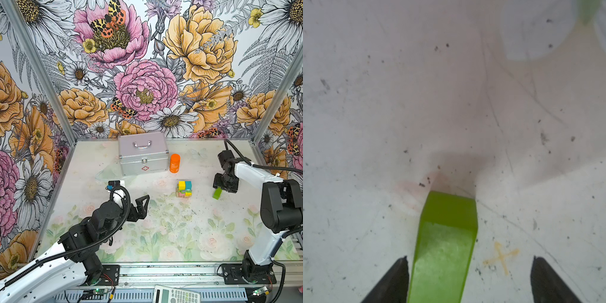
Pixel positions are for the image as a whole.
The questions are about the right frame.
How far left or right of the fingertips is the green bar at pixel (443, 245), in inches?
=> left: 0.5 inches
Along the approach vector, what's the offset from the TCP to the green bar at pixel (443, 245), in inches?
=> 0.3 inches
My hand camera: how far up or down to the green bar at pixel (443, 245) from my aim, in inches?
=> up: 0.3 inches
